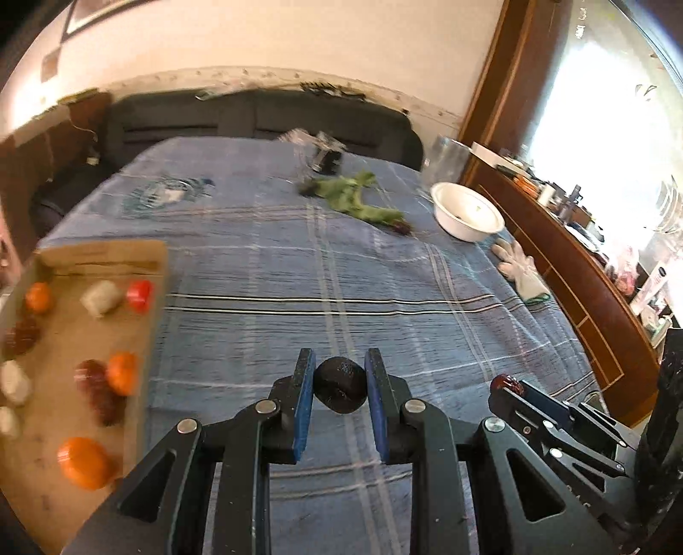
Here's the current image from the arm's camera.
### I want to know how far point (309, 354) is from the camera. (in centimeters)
11.6 centimeters.

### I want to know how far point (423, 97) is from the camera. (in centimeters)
121.7 centimeters.

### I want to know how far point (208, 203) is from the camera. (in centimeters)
32.8 centimeters.

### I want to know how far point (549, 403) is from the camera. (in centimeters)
12.7 centimeters.

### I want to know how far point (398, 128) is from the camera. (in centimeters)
116.5 centimeters.

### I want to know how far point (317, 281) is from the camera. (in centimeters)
27.2 centimeters.

